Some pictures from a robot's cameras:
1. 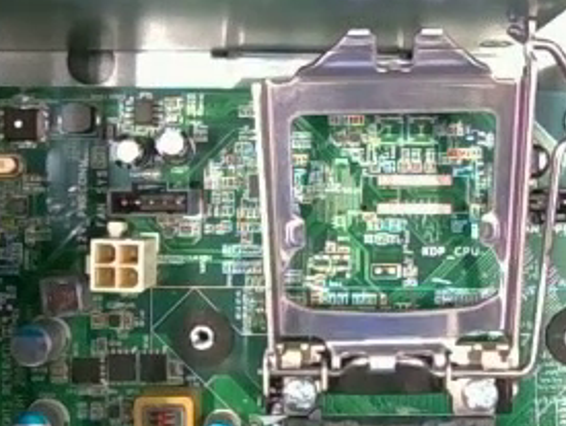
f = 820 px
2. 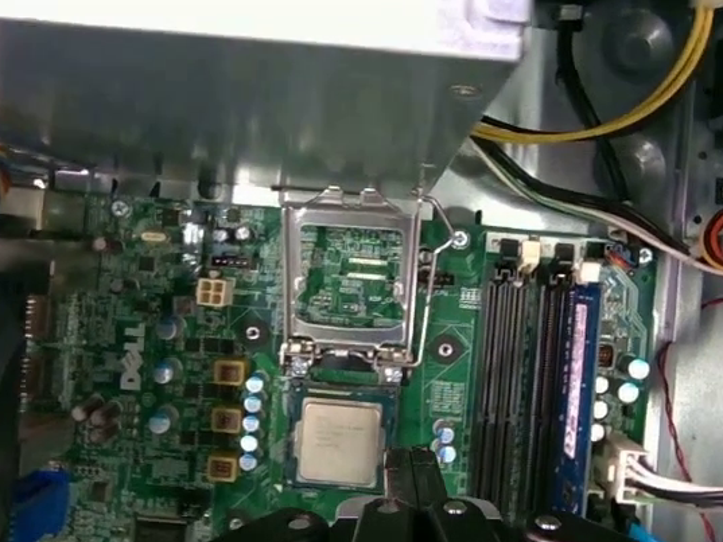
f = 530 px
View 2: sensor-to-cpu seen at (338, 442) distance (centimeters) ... 20
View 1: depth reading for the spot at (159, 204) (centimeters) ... 16
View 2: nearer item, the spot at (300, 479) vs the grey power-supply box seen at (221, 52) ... grey power-supply box seen at (221, 52)
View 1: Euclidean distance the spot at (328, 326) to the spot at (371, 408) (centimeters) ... 2
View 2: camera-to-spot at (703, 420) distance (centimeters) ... 22
